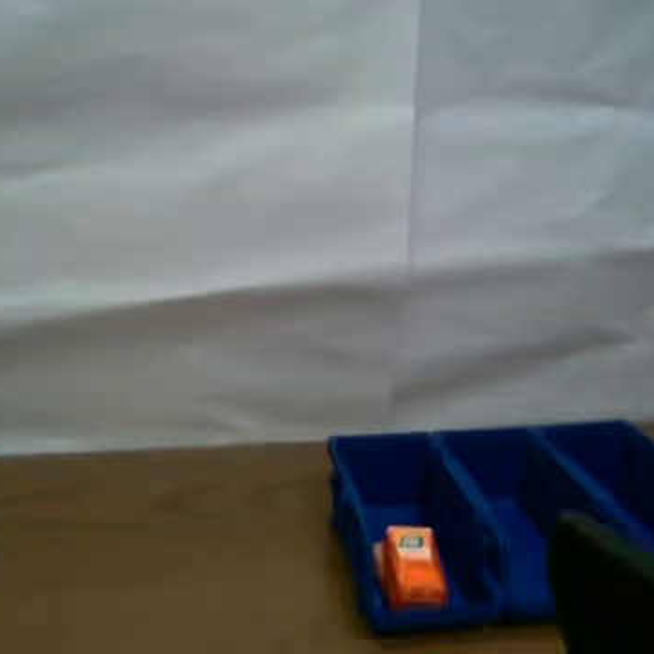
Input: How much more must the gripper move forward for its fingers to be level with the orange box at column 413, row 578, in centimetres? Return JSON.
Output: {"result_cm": 23.8}
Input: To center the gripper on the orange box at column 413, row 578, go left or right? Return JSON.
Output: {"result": "right"}
